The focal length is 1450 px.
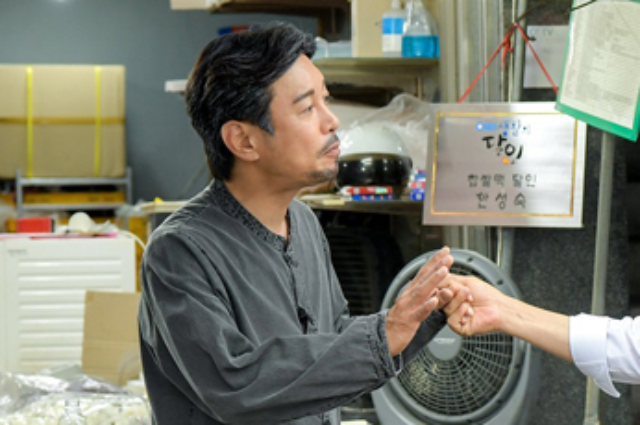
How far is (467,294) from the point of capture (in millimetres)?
3050

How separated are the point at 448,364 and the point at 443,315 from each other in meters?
1.92

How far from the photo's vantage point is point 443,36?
7.19m

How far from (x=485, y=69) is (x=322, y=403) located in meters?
2.94

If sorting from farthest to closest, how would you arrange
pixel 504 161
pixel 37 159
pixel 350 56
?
pixel 37 159 → pixel 350 56 → pixel 504 161

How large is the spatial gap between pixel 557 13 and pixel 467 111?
490 mm

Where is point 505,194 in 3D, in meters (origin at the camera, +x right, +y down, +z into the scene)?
(0.63, -0.06, 4.92)

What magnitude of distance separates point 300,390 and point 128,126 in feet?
37.4

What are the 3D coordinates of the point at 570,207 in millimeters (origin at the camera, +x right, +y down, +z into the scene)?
(847, -16, 4862)

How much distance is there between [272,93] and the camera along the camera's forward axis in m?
2.82

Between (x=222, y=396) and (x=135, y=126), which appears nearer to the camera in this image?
(x=222, y=396)

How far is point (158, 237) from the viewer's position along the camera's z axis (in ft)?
9.05

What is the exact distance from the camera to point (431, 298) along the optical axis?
273cm

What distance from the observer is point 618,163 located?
4.97m

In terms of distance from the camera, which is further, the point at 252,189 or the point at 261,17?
the point at 261,17

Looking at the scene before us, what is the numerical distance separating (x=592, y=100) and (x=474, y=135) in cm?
65

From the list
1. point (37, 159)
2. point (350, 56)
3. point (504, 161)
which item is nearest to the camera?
point (504, 161)

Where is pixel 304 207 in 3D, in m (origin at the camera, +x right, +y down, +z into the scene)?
(-0.03, -0.01, 3.14)

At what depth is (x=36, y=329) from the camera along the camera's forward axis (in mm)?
7182

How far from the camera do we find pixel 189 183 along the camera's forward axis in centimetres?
1249

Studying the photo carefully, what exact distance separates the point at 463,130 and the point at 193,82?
215 cm

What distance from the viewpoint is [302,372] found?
2598 millimetres

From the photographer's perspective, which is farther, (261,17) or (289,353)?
(261,17)
